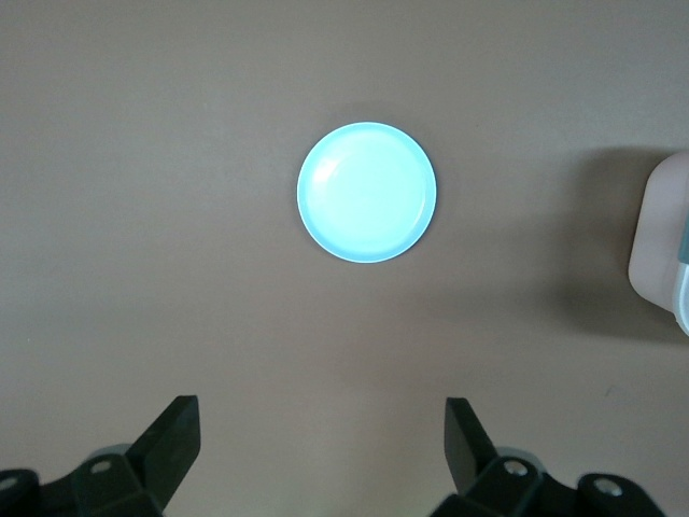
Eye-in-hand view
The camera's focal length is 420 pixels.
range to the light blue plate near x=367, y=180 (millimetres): 566
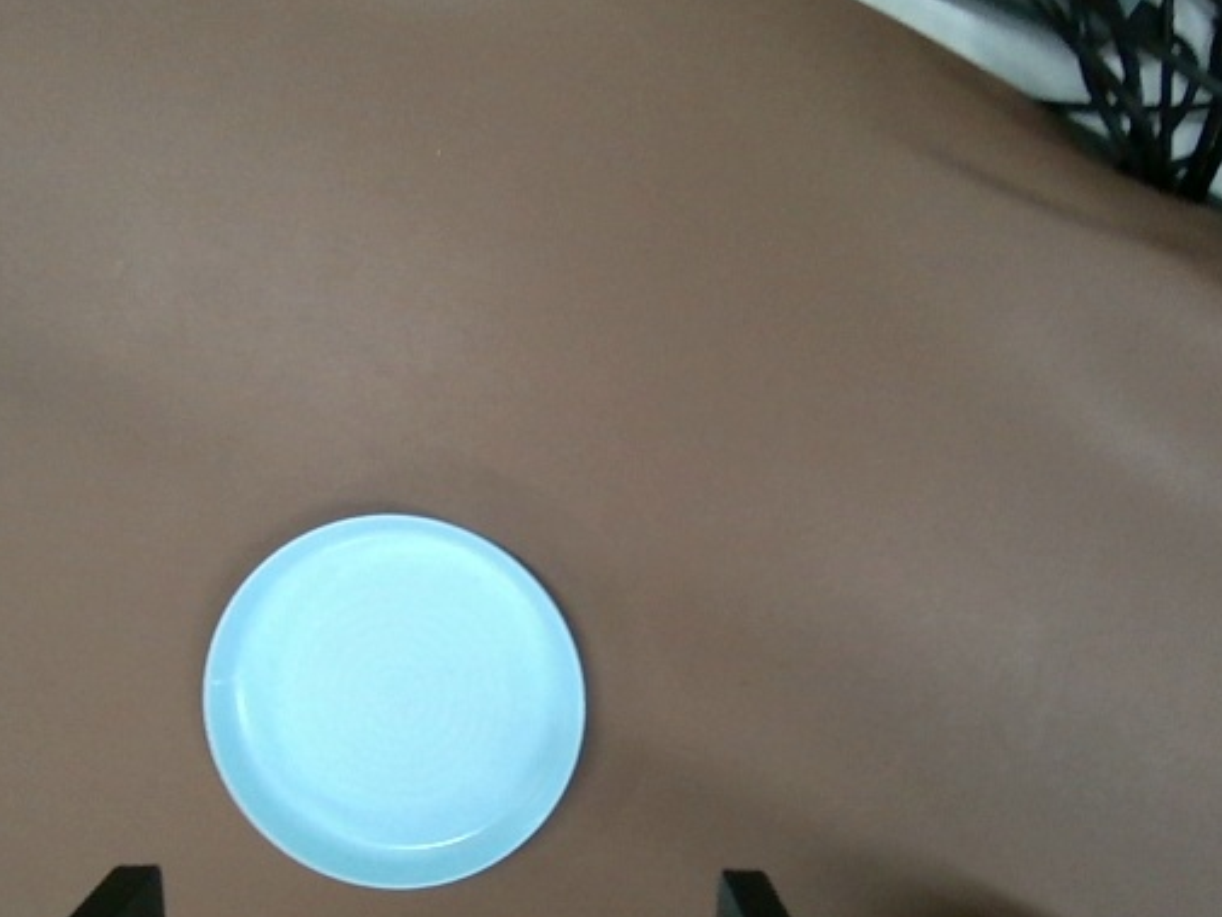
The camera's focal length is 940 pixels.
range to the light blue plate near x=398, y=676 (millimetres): 466
